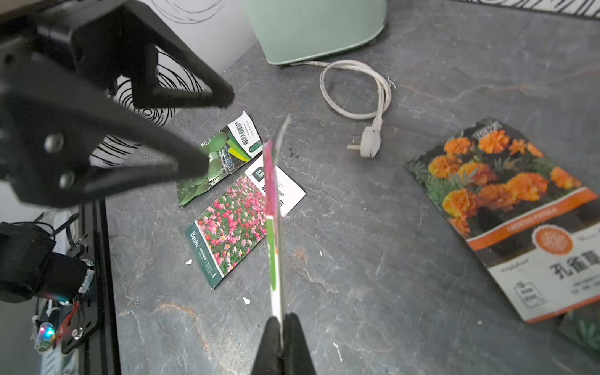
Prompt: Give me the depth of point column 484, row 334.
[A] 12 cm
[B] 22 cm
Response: [B]

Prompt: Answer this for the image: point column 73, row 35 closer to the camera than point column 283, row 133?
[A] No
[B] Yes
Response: [B]

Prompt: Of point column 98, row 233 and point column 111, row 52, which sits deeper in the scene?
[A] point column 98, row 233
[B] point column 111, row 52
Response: [A]

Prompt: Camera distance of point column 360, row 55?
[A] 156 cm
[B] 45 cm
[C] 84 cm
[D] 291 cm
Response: [B]

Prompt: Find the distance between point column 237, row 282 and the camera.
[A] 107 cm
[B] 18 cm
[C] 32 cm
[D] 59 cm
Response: [C]

